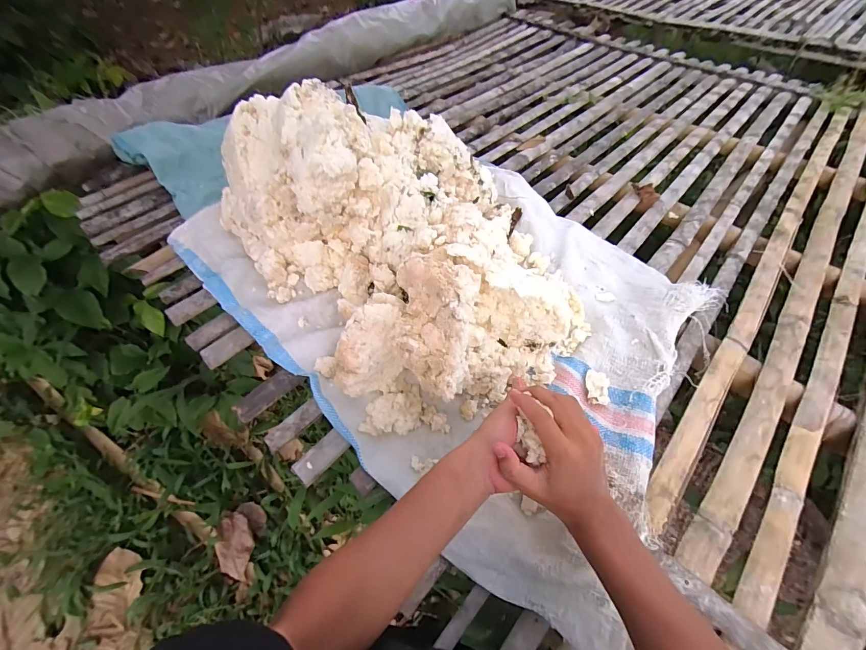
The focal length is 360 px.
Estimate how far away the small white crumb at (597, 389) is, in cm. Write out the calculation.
Edges: (593, 369), (593, 404)
Real size ≈ 5.5 cm
Size in pixels = 404 - 369 = 35 px
Depth = focal length × real size / size in pixels = 360 × 5.5 / 35 = 56.6 cm
